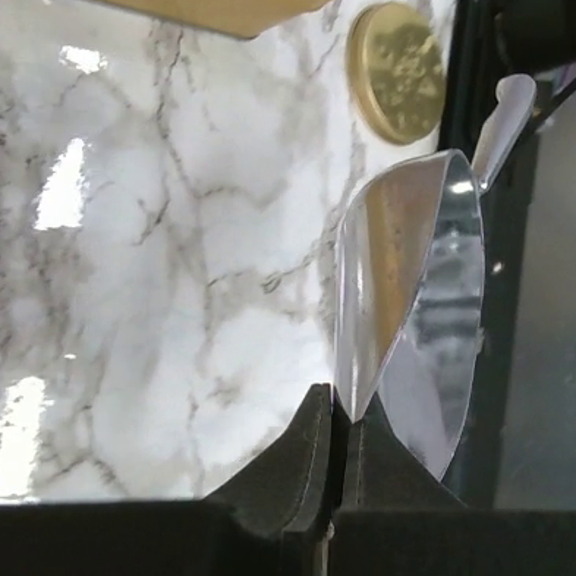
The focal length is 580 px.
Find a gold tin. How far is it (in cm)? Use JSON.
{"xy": [393, 50], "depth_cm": 34.8}
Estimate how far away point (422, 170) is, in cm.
15.3
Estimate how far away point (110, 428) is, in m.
0.24
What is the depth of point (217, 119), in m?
0.27
